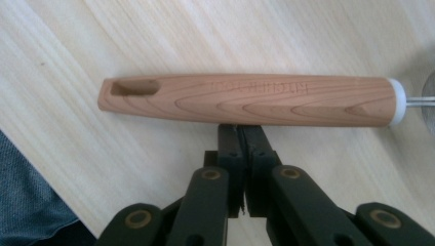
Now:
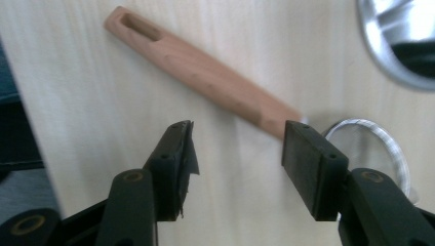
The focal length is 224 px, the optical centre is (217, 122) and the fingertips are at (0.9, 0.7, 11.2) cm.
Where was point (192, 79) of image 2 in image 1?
[218, 111]
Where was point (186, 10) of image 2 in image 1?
[184, 38]
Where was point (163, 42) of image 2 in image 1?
[164, 89]
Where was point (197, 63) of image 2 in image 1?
[215, 89]
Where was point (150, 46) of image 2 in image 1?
[152, 102]
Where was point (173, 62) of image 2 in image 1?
[187, 103]
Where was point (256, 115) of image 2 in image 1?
[323, 110]
